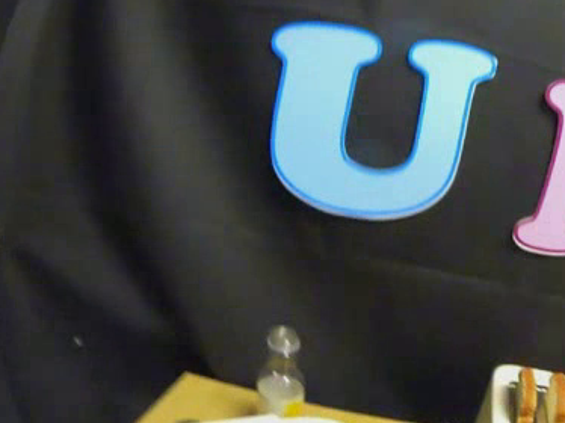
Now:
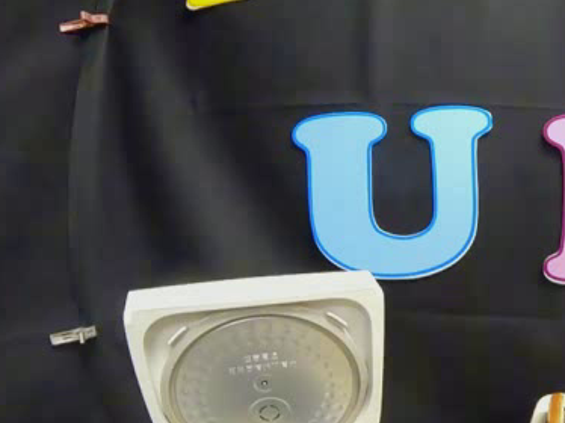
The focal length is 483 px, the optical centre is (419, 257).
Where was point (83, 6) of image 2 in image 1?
out of view
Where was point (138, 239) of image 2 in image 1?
[64, 135]
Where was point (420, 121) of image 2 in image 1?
[420, 53]
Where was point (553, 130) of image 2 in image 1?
[556, 93]
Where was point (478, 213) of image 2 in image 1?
[458, 161]
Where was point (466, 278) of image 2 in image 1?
[427, 228]
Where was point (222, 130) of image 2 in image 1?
[192, 24]
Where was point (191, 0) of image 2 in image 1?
out of view
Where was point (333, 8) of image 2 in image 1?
out of view
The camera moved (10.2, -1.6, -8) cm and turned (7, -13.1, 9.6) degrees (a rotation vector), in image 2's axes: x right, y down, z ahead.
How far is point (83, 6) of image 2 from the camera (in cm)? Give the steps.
In image 1: out of view, so can't triangulate
Estimated depth ≈ 76.0 cm
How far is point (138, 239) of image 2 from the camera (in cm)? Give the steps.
In image 1: (64, 135)
Lens distortion: too large to triangulate
Estimated depth ≈ 86.2 cm
